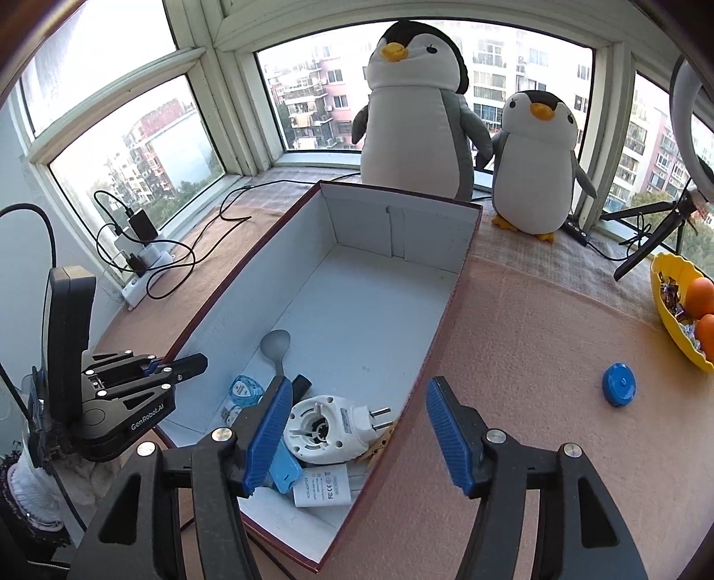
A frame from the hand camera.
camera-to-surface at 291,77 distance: 417 mm
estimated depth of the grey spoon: 290 mm
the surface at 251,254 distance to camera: 244 mm
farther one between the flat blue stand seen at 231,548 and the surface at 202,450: Can't see any flat blue stand
